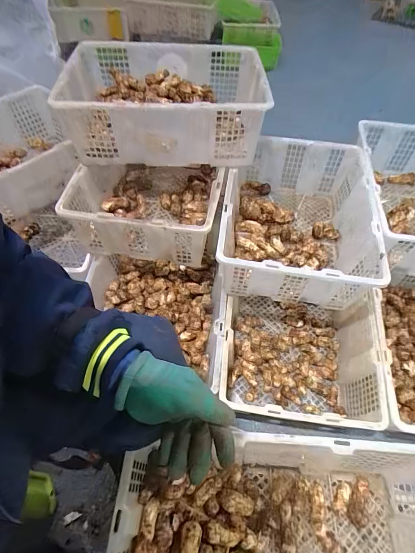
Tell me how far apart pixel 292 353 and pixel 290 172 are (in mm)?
520

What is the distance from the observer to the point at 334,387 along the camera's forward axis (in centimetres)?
80.5

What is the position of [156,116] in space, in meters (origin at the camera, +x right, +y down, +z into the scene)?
(-0.105, -0.328, 0.651)

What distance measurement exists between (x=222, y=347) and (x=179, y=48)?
0.768 meters

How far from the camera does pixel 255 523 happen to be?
0.536m

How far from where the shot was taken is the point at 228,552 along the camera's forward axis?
1.606 ft

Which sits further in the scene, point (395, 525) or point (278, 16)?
point (278, 16)

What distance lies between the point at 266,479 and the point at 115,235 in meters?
0.601

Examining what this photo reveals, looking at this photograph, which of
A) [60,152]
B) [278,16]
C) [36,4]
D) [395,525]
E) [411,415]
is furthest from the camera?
[278,16]

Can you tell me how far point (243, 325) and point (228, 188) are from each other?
0.374 metres

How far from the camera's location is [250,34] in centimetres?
162.0

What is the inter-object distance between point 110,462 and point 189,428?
1.555ft

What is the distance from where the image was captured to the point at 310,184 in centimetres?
95.2

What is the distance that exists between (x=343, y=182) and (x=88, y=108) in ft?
2.299

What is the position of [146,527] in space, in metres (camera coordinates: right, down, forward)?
(-0.086, 0.355, 0.448)

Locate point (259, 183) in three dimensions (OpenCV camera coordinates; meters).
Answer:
(0.153, -0.276, 0.940)

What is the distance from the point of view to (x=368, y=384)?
0.721 metres

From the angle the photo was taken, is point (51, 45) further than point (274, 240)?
Yes

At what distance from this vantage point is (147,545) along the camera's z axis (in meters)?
0.437

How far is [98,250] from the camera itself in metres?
0.795

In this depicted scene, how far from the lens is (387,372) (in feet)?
2.275

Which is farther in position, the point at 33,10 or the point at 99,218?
the point at 33,10

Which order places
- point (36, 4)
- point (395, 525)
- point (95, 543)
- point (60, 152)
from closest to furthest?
point (395, 525) < point (95, 543) < point (60, 152) < point (36, 4)
